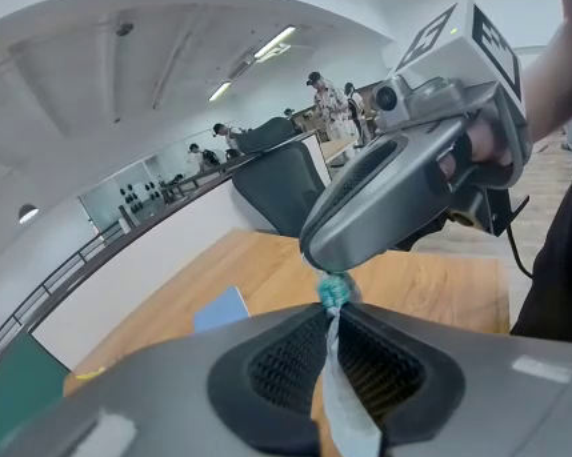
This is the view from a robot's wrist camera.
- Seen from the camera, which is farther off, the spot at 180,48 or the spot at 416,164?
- The spot at 180,48
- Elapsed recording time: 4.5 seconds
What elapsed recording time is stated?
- 4.5 seconds
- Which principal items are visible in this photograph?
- The photograph shows two grey grippers, a white strip with a teal knotted part, a table, a dark chair, a blue flat item, and several people in the background.
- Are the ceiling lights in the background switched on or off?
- The ceiling lights are switched on.
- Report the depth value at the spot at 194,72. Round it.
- About 13 feet
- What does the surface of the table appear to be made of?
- The table surface appears to be made of wood or a wood-effect laminate.
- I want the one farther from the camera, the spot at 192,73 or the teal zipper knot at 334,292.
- The spot at 192,73
